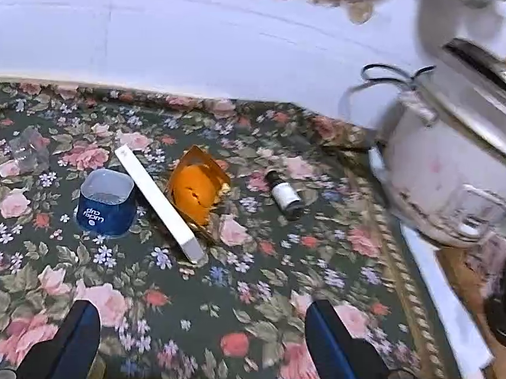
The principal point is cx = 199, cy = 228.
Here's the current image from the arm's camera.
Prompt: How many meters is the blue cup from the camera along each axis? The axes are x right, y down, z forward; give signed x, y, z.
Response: -0.100, -0.001, 0.371

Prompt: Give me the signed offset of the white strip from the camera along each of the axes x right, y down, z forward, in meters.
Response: -0.044, -0.007, 0.370

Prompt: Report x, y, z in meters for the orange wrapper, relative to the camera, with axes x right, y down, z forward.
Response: -0.006, -0.025, 0.408

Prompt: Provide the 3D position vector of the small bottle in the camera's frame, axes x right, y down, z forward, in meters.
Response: 0.106, -0.021, 0.466

